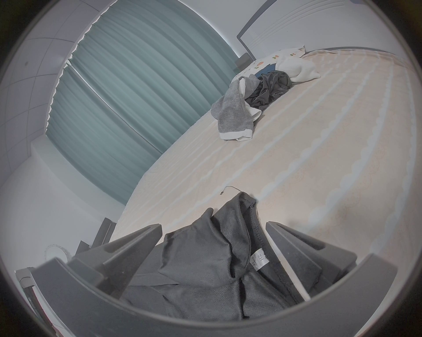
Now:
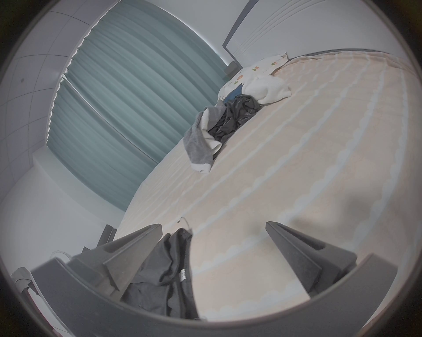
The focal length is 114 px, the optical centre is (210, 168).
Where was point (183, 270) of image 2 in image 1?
[260, 251]
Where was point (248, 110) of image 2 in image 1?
[282, 86]
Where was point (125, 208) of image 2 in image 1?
[125, 201]
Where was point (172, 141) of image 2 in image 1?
[179, 131]
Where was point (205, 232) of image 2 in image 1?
[278, 191]
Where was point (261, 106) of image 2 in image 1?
[293, 84]
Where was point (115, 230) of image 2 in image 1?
[114, 223]
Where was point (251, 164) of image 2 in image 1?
[308, 122]
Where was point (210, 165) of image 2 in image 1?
[252, 131]
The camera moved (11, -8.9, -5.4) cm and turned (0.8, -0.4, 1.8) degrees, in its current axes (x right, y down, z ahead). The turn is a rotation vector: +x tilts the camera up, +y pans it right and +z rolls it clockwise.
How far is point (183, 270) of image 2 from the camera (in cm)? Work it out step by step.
Match in image 1: (260, 251)
Lens distortion: too large to triangulate
Depth by eye ≈ 16.2 cm
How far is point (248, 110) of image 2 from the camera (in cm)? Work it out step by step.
Match in image 1: (282, 86)
Lens distortion: too large to triangulate
Depth by eye ≈ 35.9 cm
